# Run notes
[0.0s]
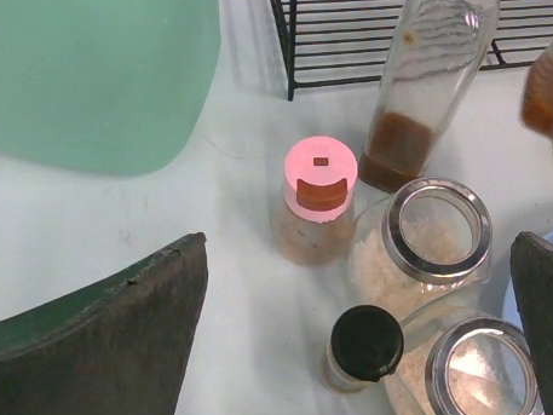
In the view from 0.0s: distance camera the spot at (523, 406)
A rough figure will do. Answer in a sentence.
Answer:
Looking through the camera, the spot at (523, 406) is about 28 centimetres away.
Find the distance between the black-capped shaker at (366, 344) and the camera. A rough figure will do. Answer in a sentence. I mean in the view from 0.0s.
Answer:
From the lens, the black-capped shaker at (366, 344) is about 29 centimetres away.
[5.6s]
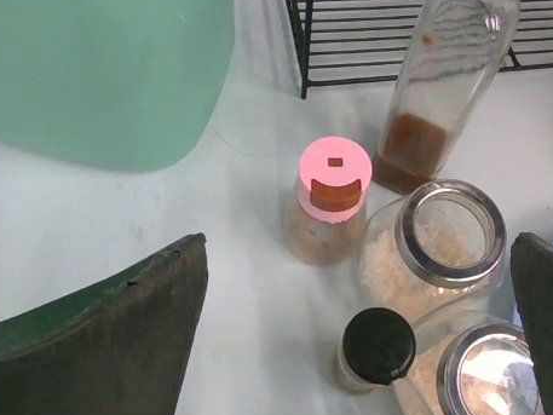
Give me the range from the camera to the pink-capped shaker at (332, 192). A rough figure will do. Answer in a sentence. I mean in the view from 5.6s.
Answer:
Seen from the camera, the pink-capped shaker at (332, 192) lies at a depth of 32 centimetres.
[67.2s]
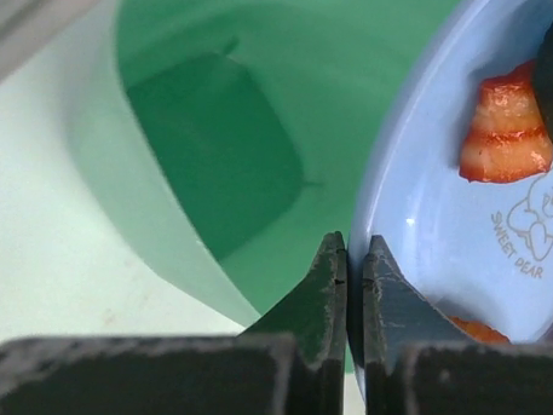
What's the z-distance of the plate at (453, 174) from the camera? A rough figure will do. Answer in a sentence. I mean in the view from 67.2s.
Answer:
The plate at (453, 174) has a depth from the camera of 16 centimetres.
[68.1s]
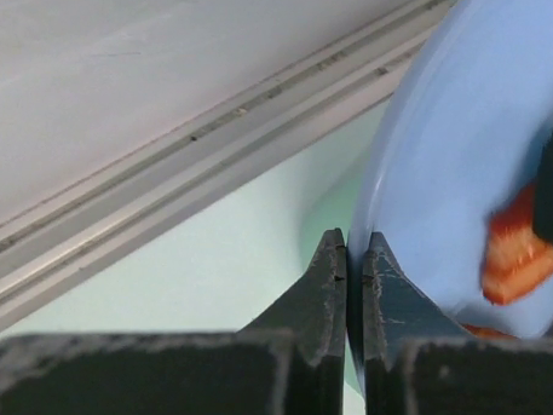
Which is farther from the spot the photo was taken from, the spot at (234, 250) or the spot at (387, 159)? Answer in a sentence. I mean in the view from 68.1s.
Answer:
Depth comparison of the spot at (234, 250) and the spot at (387, 159): the farther is the spot at (234, 250).
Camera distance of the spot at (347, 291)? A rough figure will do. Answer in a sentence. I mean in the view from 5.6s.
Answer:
The distance from the camera to the spot at (347, 291) is 40 centimetres.
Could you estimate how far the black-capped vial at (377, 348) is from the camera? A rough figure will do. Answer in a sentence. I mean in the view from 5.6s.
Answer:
The image puts the black-capped vial at (377, 348) at a depth of 28 centimetres.
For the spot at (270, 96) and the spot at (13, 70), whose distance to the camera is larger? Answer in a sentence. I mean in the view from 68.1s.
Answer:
Of the spot at (270, 96) and the spot at (13, 70), the one farther from the camera is the spot at (270, 96).
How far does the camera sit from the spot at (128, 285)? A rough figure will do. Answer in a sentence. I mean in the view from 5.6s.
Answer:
The distance from the camera to the spot at (128, 285) is 11 centimetres.
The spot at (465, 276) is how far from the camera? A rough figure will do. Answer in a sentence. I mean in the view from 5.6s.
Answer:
Measured from the camera, the spot at (465, 276) is 30 centimetres away.
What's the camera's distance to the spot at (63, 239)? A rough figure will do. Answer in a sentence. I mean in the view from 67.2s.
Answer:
The estimated depth of the spot at (63, 239) from the camera is 43 centimetres.
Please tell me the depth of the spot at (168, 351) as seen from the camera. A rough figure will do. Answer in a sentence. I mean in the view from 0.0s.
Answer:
Measured from the camera, the spot at (168, 351) is 13 centimetres away.
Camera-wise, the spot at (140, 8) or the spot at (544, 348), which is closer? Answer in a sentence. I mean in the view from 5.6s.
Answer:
Of the two, the spot at (140, 8) and the spot at (544, 348), the one nearest the camera is the spot at (544, 348).
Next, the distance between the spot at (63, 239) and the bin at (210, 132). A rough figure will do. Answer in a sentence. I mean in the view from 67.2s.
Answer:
A string stretched from the spot at (63, 239) to the bin at (210, 132) would measure 15 centimetres.
